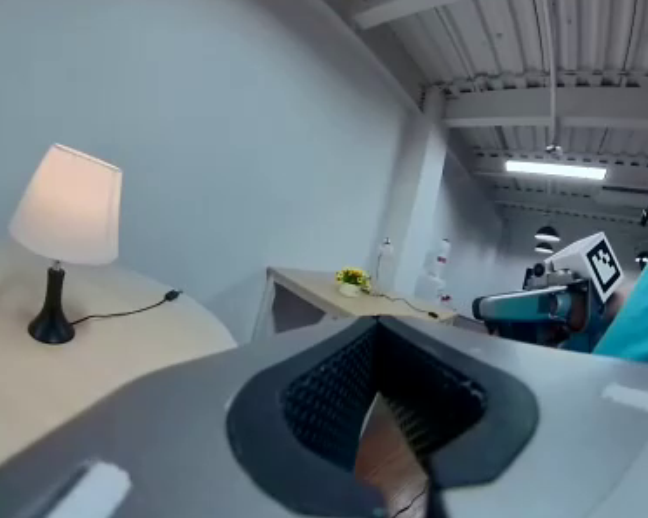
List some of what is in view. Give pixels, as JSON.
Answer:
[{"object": "lamp", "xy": [65, 213]}]

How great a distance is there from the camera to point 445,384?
0.07m

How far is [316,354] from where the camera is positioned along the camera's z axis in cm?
8.6

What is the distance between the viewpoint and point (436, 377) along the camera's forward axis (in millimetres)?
79

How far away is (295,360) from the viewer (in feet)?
0.27

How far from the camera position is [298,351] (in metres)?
0.09

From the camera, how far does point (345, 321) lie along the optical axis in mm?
106

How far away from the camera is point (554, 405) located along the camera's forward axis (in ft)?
0.16
